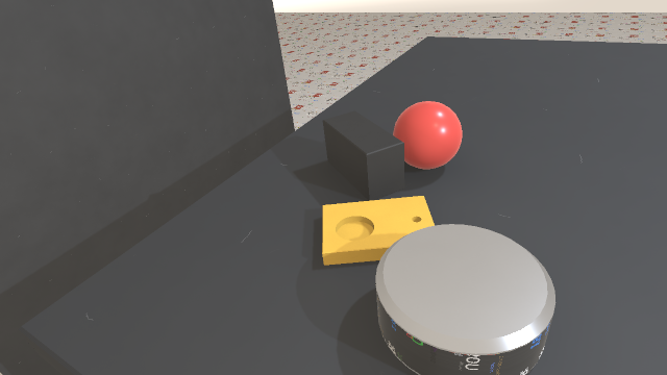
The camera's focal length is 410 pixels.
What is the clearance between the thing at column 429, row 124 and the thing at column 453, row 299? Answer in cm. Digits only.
9.5
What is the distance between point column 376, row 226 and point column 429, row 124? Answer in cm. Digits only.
9.6
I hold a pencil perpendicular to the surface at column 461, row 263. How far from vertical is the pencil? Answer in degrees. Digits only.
0
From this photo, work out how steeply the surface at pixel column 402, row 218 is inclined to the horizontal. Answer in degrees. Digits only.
0
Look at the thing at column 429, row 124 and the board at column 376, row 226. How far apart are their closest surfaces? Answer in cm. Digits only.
3.7
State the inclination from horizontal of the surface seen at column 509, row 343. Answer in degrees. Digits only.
46
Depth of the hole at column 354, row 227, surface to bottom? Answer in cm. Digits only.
0.5
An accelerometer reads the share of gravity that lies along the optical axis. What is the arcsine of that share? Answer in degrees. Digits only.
33
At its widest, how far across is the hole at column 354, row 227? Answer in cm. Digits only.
2.7
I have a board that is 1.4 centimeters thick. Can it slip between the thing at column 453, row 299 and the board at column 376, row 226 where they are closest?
nope
